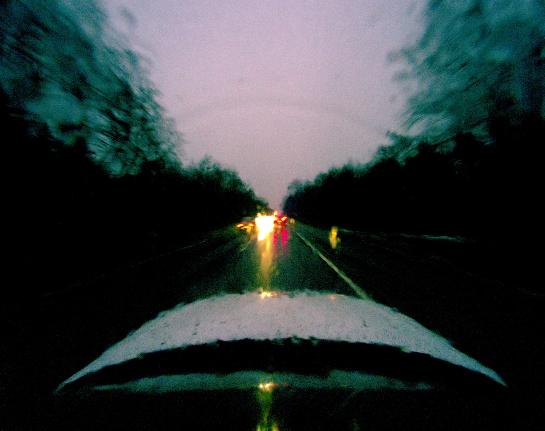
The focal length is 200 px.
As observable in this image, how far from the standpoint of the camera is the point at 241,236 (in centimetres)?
2208

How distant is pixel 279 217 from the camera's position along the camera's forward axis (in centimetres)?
2450

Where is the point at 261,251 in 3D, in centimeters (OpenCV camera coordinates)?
(-66, 159, 894)

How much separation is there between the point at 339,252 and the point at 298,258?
264cm

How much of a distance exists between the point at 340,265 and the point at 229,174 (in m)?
45.2

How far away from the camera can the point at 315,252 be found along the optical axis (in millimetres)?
8520

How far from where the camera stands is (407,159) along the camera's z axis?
14.3 meters

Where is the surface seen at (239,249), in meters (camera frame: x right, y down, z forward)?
(-1.70, 1.58, 9.32)

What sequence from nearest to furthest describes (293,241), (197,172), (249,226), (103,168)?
(293,241) < (103,168) < (249,226) < (197,172)

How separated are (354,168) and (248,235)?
1534cm

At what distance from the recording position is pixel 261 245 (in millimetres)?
10529

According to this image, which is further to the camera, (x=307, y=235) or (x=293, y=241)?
(x=307, y=235)

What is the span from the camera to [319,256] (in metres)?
7.72

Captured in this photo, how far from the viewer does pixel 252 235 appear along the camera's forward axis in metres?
22.4

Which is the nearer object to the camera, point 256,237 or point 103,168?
point 103,168

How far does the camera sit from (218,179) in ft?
150

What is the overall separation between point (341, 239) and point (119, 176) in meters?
15.3

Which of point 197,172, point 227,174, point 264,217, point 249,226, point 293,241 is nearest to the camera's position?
point 293,241

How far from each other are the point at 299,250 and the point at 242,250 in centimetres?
261

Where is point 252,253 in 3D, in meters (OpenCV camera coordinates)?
(-0.98, 1.57, 8.32)

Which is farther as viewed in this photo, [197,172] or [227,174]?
[227,174]

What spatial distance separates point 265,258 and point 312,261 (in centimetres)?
174

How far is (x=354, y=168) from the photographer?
2521 centimetres
